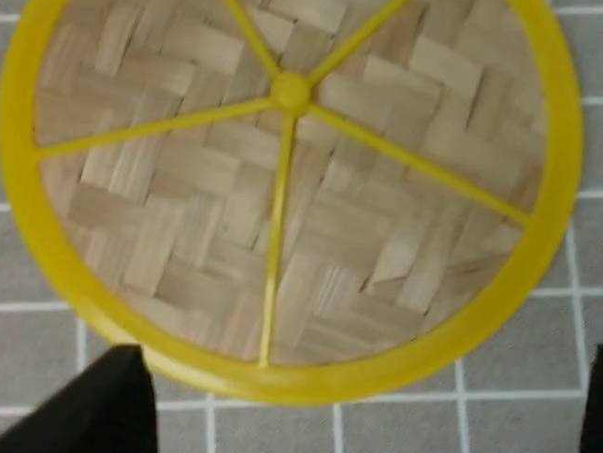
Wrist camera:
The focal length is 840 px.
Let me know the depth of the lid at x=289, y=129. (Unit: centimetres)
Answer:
Roughly 30.0 centimetres.
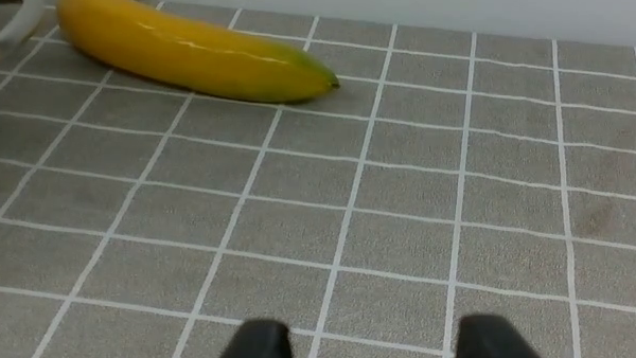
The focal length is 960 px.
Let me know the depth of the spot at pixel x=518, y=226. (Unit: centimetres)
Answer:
Roughly 40.0 centimetres.
